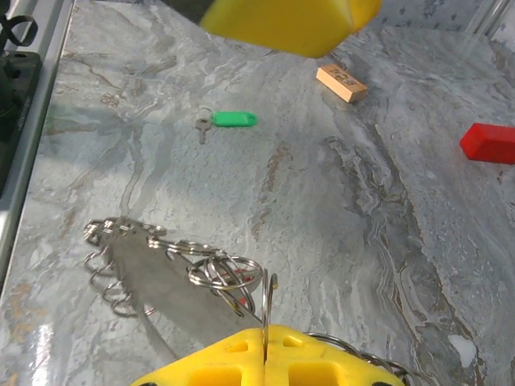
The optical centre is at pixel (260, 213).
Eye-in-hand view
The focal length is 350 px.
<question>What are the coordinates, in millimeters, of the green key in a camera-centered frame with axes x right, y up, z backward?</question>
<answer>(-32, 96, -352)</answer>
